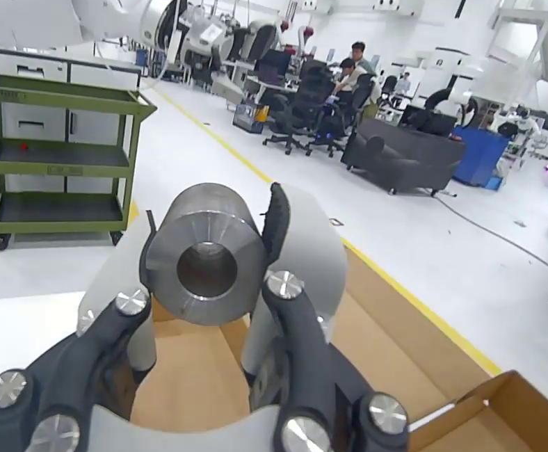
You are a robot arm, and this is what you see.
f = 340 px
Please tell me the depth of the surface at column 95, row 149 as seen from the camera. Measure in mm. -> Depth: 1541 mm.
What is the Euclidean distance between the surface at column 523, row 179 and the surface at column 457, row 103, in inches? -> They're about 112.6 in apart.
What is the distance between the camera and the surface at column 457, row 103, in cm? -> Around 349.4 cm.
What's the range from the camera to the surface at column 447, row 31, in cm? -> Roughly 547.9 cm.
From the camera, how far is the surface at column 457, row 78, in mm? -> It's about 3444 mm away.
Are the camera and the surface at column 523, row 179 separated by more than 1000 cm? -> no
